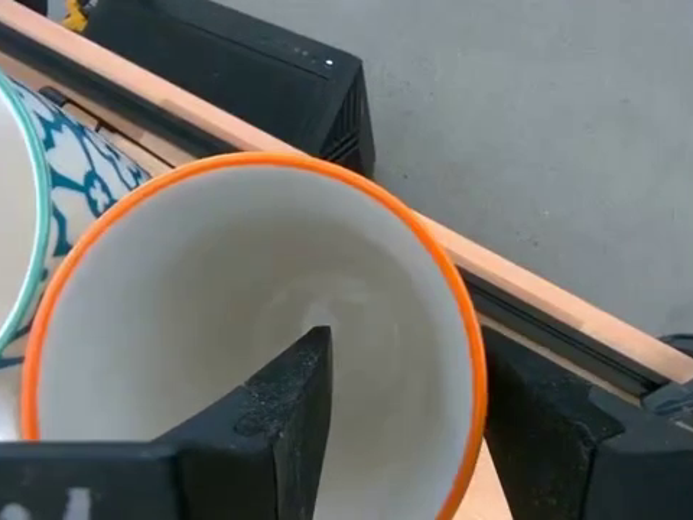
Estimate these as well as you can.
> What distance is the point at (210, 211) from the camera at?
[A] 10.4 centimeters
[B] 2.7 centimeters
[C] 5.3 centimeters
[A]
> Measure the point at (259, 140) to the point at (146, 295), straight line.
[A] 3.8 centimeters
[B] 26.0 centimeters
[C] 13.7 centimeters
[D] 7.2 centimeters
[B]
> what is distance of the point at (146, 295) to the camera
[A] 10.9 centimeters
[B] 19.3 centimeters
[A]
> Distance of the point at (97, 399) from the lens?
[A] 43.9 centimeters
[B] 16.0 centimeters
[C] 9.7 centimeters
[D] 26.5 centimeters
[C]
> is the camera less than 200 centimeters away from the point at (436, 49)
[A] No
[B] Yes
[B]
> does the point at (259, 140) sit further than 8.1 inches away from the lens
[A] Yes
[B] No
[A]
